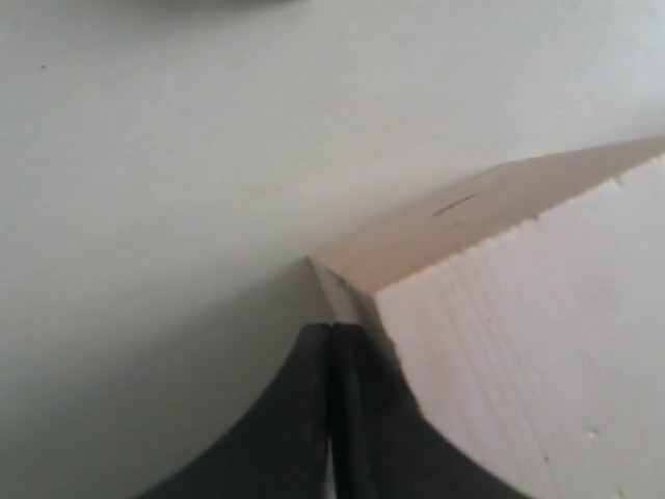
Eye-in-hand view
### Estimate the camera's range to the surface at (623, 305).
about 100mm

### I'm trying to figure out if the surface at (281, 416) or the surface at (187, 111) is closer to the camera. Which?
the surface at (281, 416)

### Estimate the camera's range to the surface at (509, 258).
about 95mm

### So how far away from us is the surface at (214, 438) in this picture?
about 163mm

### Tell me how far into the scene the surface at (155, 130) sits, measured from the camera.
about 157mm

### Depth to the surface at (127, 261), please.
about 157mm

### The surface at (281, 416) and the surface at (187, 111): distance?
about 110mm

